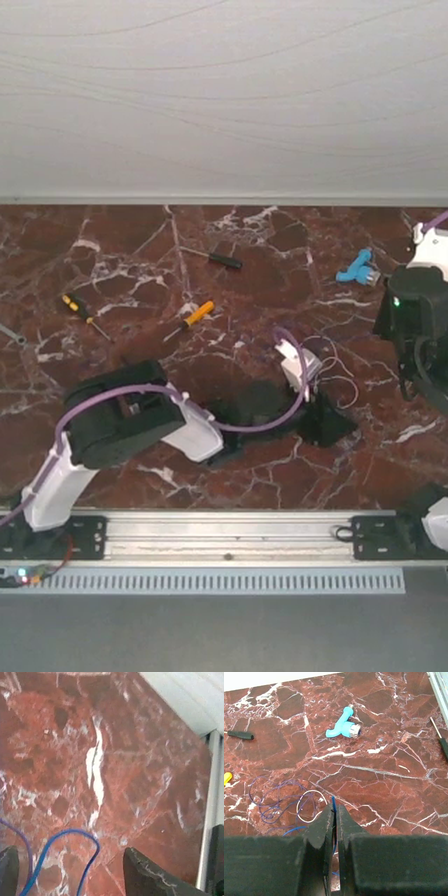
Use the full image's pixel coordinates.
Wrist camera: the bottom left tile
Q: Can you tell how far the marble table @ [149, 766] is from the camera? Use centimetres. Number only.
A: 33.3
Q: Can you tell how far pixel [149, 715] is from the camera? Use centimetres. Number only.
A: 38.7
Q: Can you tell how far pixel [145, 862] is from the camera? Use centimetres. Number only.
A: 11.9
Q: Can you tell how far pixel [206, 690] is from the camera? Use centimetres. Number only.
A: 49.0
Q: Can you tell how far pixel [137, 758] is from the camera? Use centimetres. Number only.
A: 32.5
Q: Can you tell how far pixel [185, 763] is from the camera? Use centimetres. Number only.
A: 39.1
